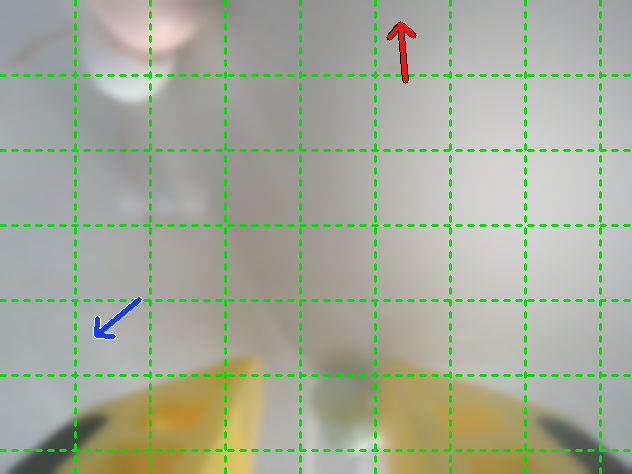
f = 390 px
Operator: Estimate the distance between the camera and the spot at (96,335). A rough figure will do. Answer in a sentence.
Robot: I'd say 10 cm.
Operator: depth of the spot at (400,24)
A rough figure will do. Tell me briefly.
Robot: 6 cm or so.
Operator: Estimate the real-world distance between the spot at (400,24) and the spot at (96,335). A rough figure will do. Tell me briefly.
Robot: Close to 10 cm.
